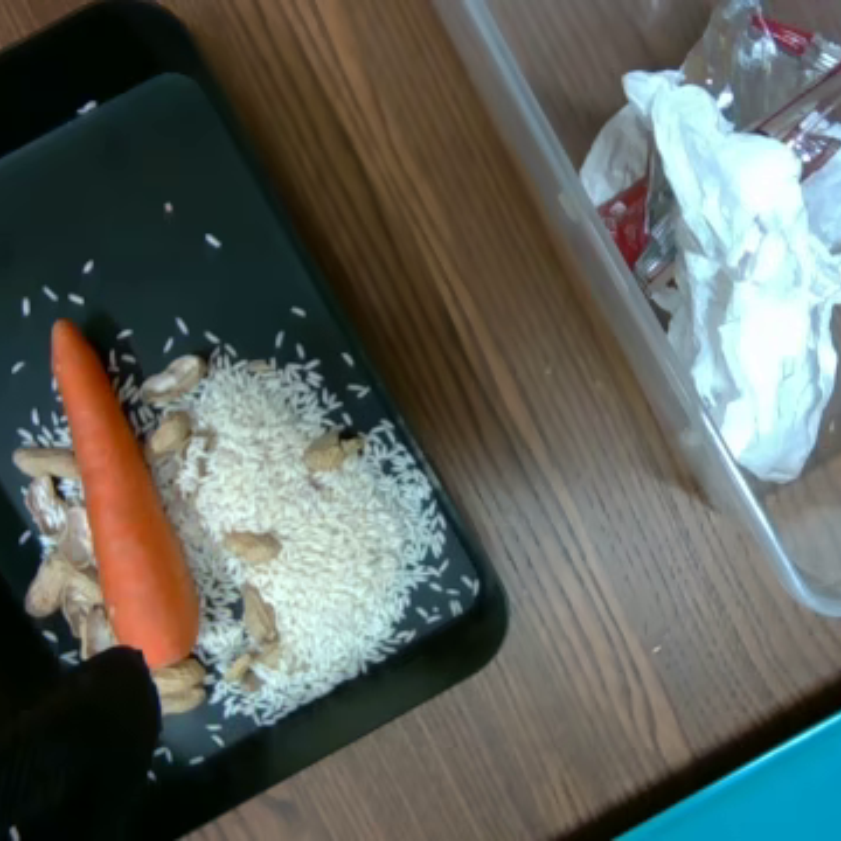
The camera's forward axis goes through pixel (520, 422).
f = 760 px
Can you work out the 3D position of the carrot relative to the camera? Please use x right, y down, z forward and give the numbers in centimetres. (-13.8, 6.4, 28.1)
